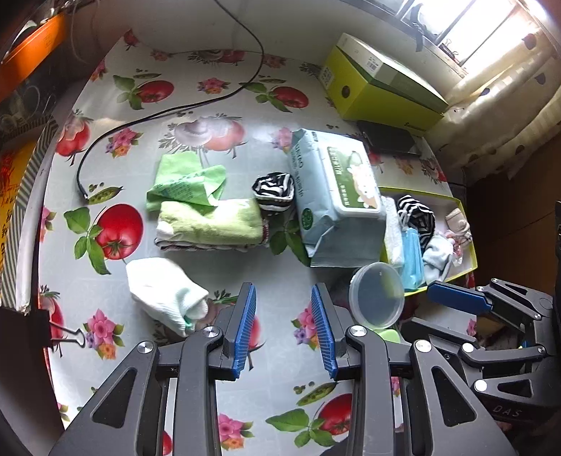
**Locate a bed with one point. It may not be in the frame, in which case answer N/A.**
N/A

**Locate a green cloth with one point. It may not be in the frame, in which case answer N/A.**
column 185, row 182

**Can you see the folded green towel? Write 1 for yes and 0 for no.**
1

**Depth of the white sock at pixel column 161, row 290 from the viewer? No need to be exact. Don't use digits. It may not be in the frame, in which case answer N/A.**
sixteen centimetres

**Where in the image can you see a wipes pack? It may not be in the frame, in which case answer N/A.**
column 340, row 193

